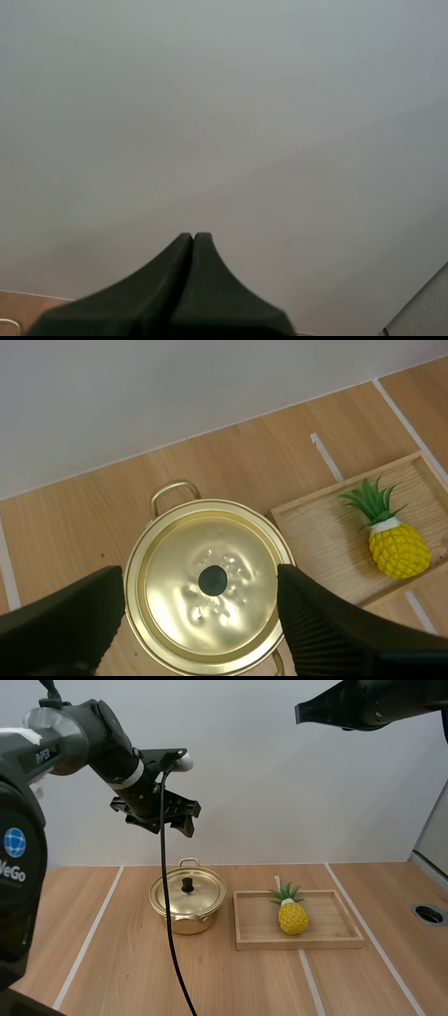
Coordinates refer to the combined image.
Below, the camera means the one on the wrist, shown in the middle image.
Q1. 50 millimeters wide hole, the black knob at (213, 580) pass or not
A1. Yes

